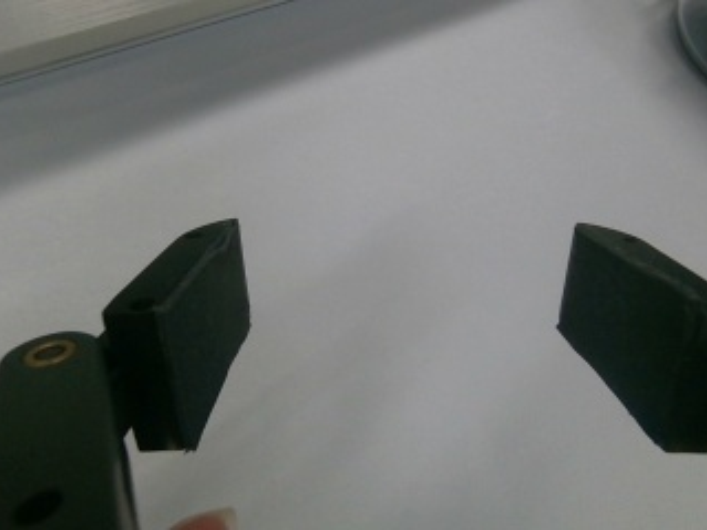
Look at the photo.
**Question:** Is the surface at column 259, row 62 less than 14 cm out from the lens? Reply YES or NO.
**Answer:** NO

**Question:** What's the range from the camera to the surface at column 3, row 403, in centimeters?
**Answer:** 6.3 cm

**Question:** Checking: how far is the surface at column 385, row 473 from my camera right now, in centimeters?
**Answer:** 15.0 cm

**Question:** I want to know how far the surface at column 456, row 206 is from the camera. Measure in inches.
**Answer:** 8.1 in

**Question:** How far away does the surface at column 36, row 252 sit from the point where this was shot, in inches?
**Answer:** 6.4 in

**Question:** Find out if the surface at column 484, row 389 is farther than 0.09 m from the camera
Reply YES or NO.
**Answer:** YES

